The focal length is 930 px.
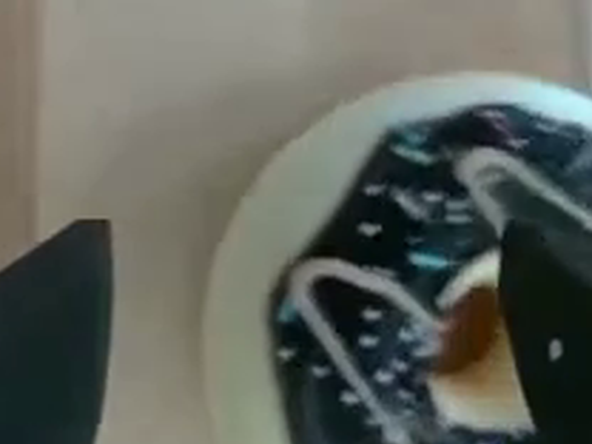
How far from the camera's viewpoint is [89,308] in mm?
90

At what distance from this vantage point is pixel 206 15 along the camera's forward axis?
0.470 feet

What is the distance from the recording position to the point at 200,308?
5.96 inches

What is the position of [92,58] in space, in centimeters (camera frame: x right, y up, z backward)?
(-3.1, 2.5, -13.9)

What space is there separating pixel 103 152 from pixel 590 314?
0.079m

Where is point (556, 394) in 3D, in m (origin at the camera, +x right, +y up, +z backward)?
(0.027, -0.018, -0.102)

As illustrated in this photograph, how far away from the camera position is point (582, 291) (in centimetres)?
9.4

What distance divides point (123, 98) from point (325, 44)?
1.34 inches

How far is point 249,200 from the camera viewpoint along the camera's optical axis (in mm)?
147

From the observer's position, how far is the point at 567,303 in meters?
0.097

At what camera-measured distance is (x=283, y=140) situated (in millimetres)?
151

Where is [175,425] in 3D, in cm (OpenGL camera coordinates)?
(-2.0, -3.3, -15.4)

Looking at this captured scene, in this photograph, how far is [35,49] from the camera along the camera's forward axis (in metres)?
0.136

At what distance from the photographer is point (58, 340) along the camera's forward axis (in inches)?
3.17
